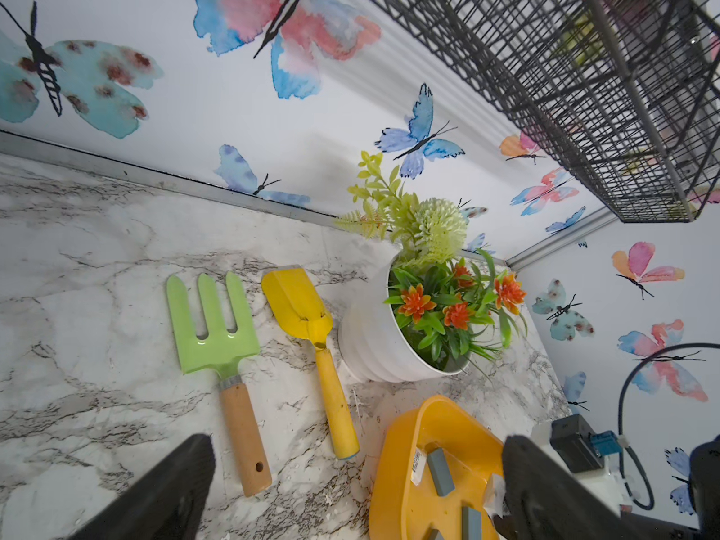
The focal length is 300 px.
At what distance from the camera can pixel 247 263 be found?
34.3cm

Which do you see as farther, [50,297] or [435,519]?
[435,519]

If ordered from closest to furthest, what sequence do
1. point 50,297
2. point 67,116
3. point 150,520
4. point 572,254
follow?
point 150,520 → point 50,297 → point 67,116 → point 572,254

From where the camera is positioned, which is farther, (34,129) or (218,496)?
(34,129)

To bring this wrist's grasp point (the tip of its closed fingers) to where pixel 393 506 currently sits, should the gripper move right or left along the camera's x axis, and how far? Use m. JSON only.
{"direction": "right", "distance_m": 0.030}

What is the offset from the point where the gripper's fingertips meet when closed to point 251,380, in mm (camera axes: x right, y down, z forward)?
(-105, 49, 196)

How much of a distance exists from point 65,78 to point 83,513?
0.312m

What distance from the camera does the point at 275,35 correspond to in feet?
0.873

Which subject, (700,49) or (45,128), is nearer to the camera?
(45,128)

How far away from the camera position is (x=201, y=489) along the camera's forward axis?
0.290ft

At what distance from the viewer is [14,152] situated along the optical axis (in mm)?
259

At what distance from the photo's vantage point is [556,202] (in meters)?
0.649

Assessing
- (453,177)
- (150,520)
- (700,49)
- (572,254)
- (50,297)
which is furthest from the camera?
(572,254)

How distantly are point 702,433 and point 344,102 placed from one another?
33.44 inches

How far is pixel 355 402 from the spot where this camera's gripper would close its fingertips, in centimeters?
27.4

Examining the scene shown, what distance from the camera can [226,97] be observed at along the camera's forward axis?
0.300m

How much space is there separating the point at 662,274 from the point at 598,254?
4.59 inches

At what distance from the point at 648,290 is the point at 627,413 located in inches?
9.98

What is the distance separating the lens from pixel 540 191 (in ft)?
1.953

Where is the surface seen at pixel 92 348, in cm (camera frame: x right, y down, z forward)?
(-20.7, 5.7, 23.0)

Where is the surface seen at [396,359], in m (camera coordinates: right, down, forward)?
(0.035, 0.081, 0.292)

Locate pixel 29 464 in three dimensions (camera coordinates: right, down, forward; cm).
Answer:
(-21.1, 11.6, 18.7)

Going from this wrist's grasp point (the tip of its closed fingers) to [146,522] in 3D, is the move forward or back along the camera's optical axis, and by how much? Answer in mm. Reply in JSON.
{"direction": "back", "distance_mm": 27}

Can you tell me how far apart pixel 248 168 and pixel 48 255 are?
0.207 m

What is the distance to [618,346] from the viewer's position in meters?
0.690

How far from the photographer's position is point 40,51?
0.235 metres

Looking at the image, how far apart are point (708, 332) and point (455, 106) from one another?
0.665m
